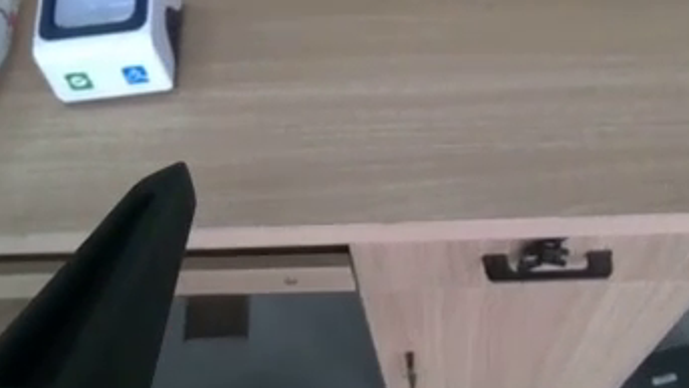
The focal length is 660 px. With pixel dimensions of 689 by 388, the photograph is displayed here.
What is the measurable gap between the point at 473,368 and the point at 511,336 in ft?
0.38

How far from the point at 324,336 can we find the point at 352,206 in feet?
2.45

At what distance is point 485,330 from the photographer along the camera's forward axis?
0.66 metres

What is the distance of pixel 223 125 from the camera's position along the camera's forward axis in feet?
1.70

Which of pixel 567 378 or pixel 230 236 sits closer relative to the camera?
pixel 230 236

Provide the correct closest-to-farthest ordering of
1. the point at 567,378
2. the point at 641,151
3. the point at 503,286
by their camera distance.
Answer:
the point at 641,151
the point at 503,286
the point at 567,378

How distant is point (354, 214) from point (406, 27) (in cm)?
18.4

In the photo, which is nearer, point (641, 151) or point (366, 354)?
point (641, 151)

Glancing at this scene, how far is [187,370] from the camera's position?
116.0 centimetres

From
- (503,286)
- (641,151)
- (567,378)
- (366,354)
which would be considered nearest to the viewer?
(641,151)

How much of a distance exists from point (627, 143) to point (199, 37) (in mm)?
358

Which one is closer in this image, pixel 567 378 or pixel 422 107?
pixel 422 107

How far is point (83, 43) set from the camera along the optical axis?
1.668 feet

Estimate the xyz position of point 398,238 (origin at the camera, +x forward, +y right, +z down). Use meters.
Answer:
(0.461, 0.038, 0.031)

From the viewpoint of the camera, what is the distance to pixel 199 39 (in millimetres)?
571

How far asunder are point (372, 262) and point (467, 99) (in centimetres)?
15.0

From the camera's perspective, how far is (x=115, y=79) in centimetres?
52.8

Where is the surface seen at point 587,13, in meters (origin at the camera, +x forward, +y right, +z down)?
(0.536, 0.202, -0.150)

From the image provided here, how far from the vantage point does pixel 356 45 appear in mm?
546

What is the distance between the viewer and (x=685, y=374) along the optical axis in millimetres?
1006

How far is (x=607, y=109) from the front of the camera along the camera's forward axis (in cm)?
48.2

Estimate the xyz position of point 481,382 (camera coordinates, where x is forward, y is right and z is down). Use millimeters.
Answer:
(826, 175, 243)
